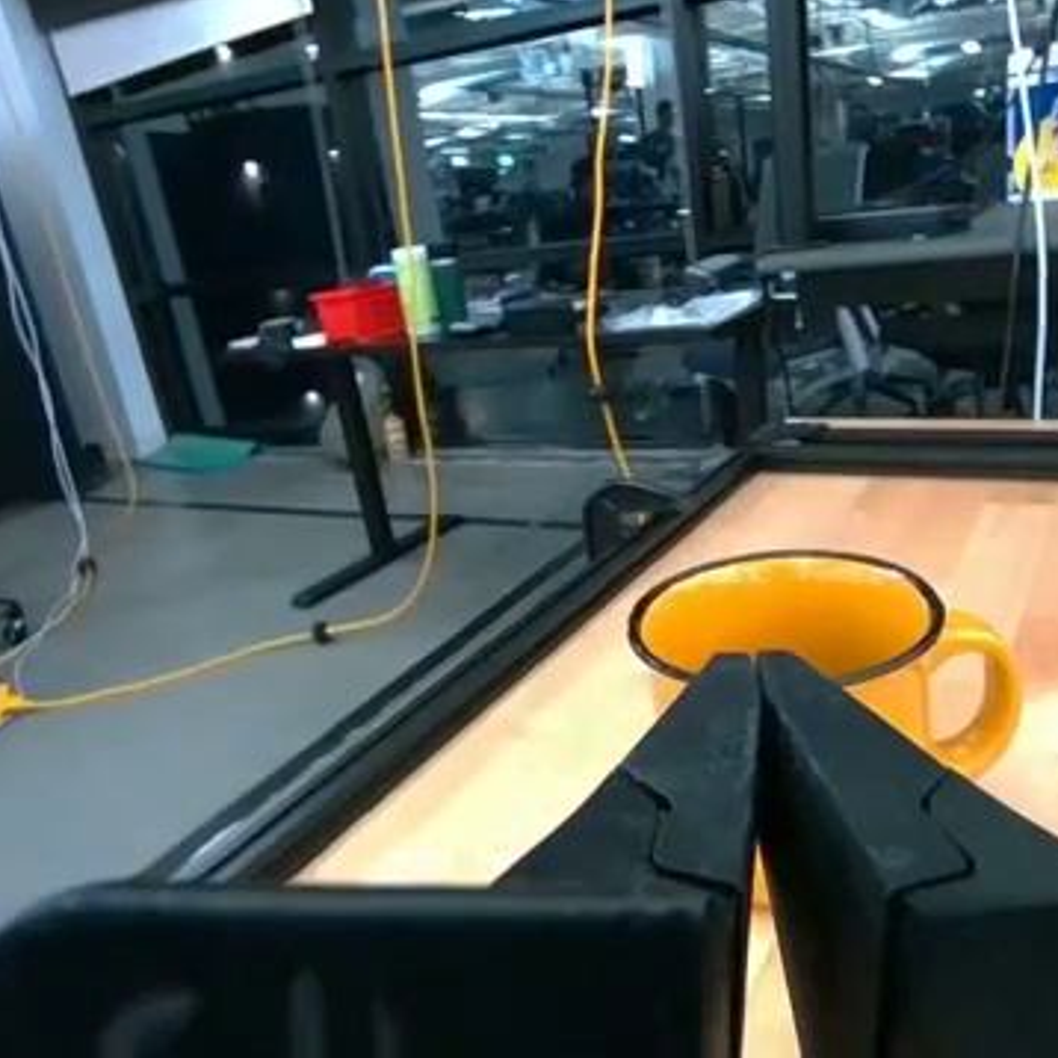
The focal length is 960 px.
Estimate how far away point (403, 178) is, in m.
3.63
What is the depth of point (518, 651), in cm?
52.2
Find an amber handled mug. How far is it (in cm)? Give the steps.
Pixel: (840, 610)
Endpoints: (640, 601), (1020, 690)
Size in pixels = √((1020 - 640)² + (690 - 601)²) = 390 px
True size ≈ 14.7 cm
Distance from the camera = focal length · true size / size in pixels = 960 · 14.7 / 390 = 36.2 cm
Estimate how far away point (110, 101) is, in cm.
415.1
